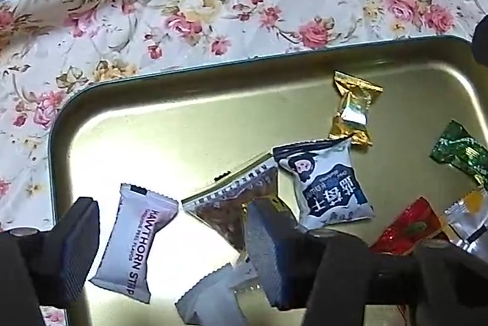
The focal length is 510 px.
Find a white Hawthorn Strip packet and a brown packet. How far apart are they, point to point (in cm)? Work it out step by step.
White Hawthorn Strip packet: pixel (133, 241), depth ≈ 27.8 cm
Brown packet: pixel (229, 202), depth ≈ 28.6 cm
Difference in the image plane ≈ 5.8 cm
Depth difference = 28.6 − 27.8 = 0.8 cm
Straight-line distance = √(difference in the image plane² + depth difference²) = √(5.8² + 0.8²) = 5.9 cm
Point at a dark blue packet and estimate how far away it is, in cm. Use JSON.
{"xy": [325, 185], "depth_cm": 28.4}
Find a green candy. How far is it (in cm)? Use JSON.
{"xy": [469, 155], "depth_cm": 30.3}
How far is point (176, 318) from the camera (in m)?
0.272
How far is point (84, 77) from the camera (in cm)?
33.6
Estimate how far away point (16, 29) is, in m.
0.333
